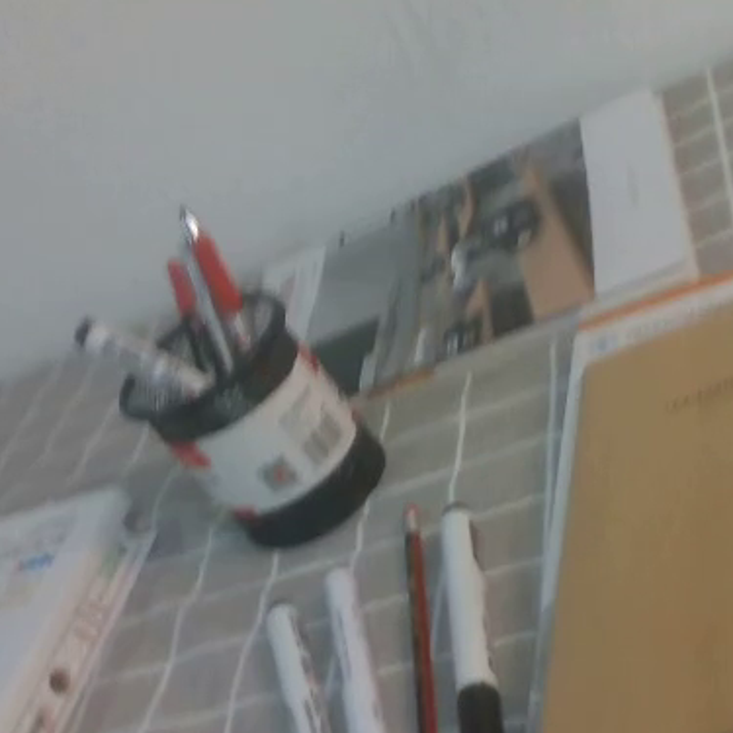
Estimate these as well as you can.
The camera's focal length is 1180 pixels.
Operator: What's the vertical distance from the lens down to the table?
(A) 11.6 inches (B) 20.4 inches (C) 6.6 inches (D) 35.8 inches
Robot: A
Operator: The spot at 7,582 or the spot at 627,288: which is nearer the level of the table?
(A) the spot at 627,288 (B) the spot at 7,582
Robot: A
